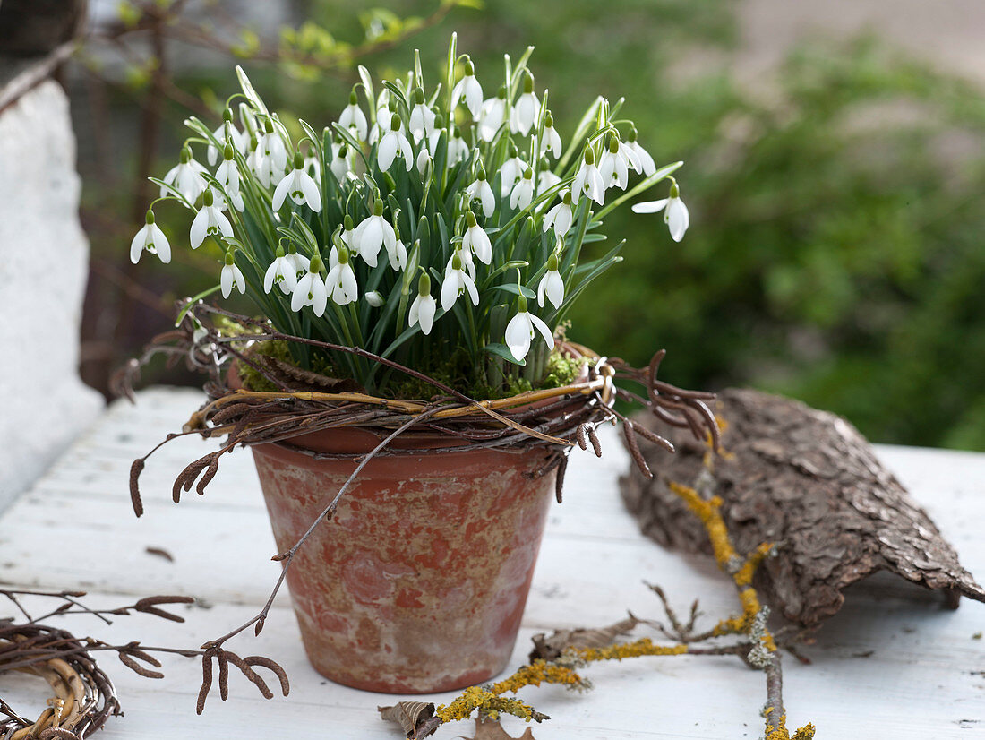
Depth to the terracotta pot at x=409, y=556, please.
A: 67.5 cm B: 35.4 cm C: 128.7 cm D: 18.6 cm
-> A
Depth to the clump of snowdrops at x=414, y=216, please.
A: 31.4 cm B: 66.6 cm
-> B
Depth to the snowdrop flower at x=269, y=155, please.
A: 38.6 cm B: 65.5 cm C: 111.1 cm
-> B
